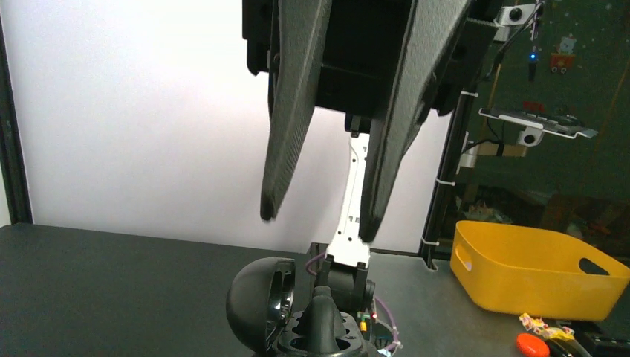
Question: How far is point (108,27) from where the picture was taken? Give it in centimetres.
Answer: 66.9 centimetres from the camera.

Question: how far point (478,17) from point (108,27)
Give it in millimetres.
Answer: It's about 775 millimetres.

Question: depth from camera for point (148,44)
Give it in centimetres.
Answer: 67.9 centimetres from the camera.

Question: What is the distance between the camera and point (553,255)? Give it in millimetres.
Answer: About 783 millimetres.

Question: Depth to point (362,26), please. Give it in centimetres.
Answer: Depth: 13.8 centimetres.

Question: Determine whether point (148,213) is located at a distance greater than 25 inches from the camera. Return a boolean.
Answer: True

